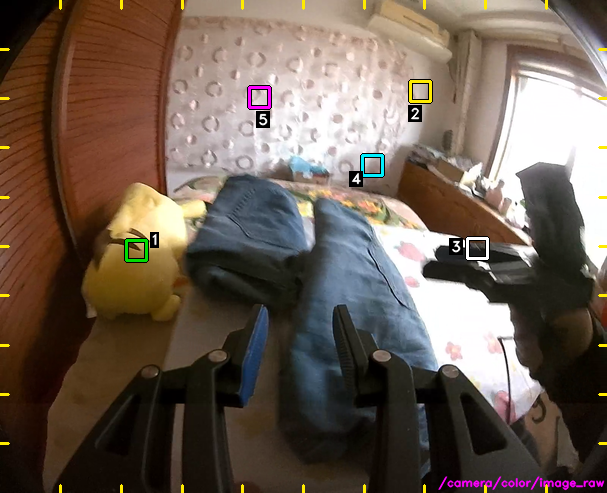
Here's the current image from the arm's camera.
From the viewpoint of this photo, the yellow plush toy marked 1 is forty centimetres away.
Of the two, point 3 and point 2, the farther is point 2.
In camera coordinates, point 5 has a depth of one hundred sixty-one centimetres.
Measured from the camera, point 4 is two hundred seven centimetres away.
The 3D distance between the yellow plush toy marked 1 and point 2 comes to two hundred fifty-four centimetres.
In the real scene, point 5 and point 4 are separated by one hundred twenty-two centimetres, point to point.
